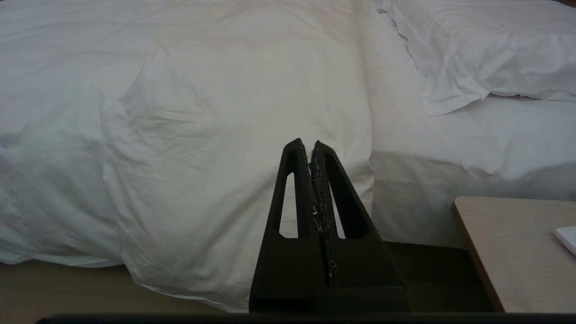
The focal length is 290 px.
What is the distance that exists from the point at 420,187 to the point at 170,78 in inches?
18.81

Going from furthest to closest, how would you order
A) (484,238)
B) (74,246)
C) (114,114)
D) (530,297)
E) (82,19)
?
(82,19)
(74,246)
(114,114)
(484,238)
(530,297)

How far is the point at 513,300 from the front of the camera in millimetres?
347

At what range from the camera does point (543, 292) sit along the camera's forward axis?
35.3 centimetres

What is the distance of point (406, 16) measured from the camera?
2.921ft

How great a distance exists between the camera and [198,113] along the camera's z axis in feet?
1.580

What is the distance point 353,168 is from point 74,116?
0.529 metres

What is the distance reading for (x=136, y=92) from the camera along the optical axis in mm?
505

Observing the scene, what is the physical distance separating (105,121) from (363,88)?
0.471 metres

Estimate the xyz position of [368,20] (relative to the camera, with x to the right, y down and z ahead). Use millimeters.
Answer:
(289, -517, 1056)

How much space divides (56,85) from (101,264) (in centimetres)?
41.2

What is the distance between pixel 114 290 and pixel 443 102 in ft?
3.236

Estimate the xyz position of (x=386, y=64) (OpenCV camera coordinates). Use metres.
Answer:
(0.244, -0.246, 0.726)

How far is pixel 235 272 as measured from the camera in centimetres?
47.5

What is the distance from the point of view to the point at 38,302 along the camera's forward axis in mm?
832

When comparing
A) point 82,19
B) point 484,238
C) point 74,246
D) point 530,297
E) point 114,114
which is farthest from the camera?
point 82,19

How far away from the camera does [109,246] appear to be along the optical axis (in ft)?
1.991

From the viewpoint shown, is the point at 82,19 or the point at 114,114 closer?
the point at 114,114

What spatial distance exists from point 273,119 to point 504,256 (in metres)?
0.379

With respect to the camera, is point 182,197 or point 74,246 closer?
point 182,197

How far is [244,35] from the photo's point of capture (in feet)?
2.020

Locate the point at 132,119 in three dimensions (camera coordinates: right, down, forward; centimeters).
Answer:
(-26.8, -7.4, 49.9)
